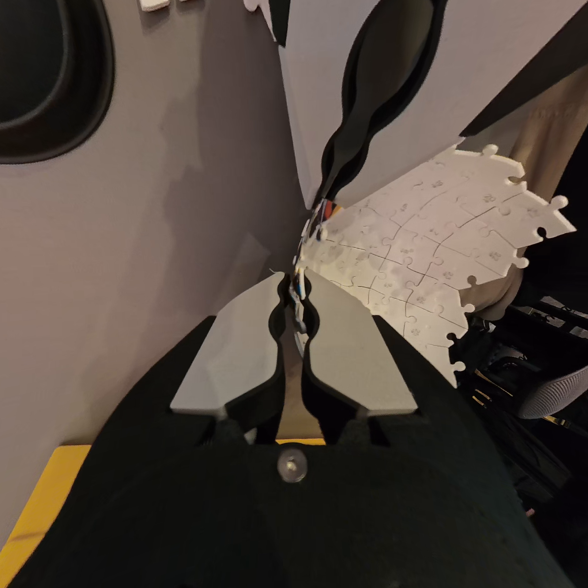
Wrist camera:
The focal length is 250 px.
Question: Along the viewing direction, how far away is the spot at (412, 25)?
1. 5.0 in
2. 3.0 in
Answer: 1

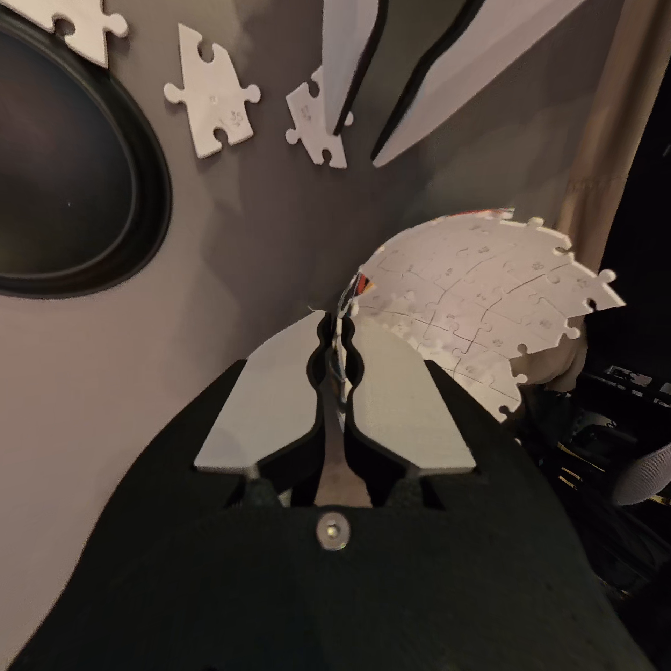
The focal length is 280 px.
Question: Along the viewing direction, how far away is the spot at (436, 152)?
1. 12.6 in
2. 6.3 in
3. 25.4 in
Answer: 2

